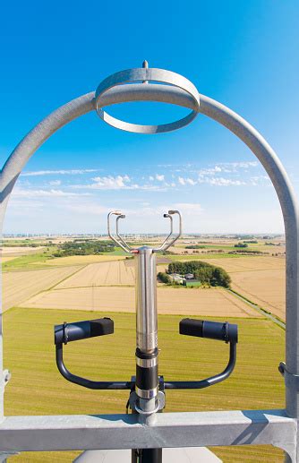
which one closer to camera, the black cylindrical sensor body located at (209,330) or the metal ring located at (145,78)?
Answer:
metal ring
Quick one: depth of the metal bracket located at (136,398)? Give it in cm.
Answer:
70.0
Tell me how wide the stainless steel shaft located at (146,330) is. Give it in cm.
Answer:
4.6
